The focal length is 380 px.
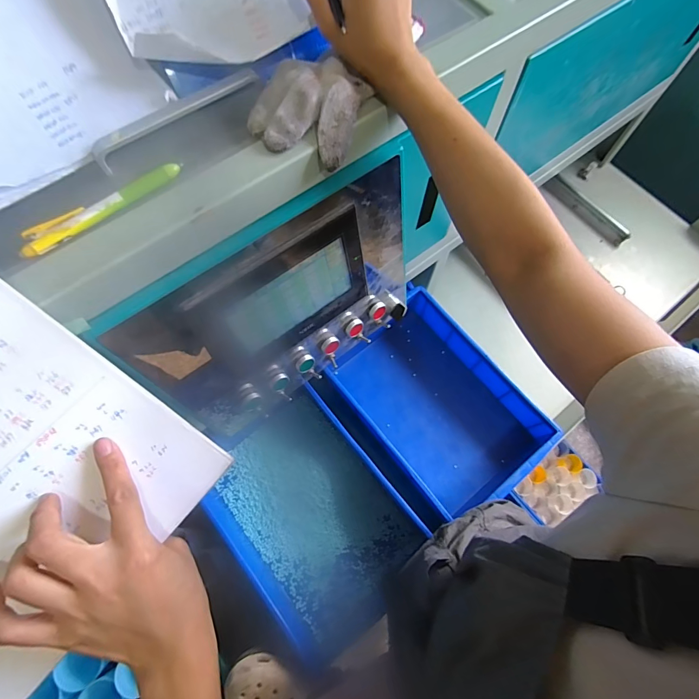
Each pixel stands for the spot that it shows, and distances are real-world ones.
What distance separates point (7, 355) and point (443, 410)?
26.70 inches

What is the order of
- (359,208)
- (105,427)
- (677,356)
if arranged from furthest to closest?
1. (359,208)
2. (105,427)
3. (677,356)

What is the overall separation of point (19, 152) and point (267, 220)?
19.5 cm

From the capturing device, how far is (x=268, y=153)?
342 millimetres

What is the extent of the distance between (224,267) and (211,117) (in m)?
0.14

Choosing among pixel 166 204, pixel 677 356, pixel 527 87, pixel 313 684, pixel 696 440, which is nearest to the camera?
pixel 696 440

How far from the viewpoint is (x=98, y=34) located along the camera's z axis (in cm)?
33.6

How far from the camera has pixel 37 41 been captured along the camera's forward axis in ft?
1.06

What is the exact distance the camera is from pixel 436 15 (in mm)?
433

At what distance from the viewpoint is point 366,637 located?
0.65m

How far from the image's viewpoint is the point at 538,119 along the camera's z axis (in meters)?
0.59

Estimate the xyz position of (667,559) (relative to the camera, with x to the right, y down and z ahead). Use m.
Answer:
(0.162, 0.107, 0.180)

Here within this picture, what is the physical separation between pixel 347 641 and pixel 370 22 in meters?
0.85

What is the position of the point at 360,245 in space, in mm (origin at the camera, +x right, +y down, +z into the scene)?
(14, -123, 454)

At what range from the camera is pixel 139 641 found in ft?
0.81

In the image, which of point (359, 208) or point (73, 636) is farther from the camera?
point (359, 208)

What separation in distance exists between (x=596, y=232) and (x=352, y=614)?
107.3 centimetres

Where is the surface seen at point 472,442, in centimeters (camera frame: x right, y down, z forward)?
(25.1, 19.0, 74.6)

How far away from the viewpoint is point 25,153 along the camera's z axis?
319 millimetres

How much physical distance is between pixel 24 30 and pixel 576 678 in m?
0.59

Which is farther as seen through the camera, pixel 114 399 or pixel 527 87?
pixel 527 87

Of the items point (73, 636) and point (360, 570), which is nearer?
point (73, 636)

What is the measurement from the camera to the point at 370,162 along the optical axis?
39.4 centimetres
